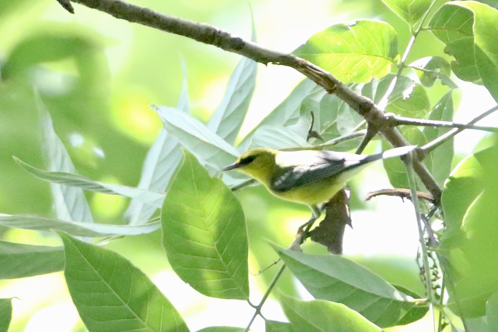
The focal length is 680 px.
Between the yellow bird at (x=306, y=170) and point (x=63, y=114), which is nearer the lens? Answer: the yellow bird at (x=306, y=170)
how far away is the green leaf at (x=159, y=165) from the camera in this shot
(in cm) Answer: around 38.2cm
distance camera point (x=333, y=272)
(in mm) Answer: around 265mm
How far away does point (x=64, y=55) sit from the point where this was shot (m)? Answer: around 0.539m
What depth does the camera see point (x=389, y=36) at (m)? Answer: around 0.322m
